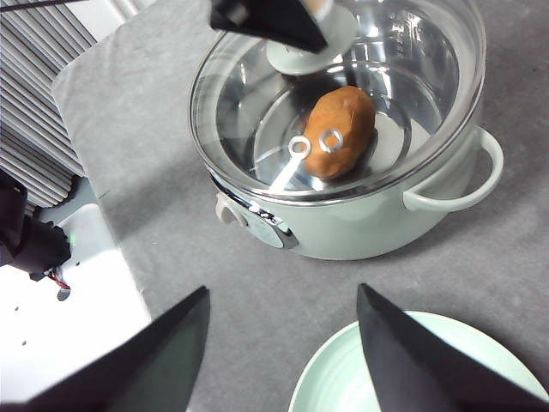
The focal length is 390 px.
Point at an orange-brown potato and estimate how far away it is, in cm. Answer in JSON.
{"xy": [346, 109], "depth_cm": 34.1}
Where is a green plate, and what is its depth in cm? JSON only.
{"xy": [334, 384], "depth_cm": 33.3}
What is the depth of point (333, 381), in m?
0.333
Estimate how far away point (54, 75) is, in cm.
141.3
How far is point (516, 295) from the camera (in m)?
0.327
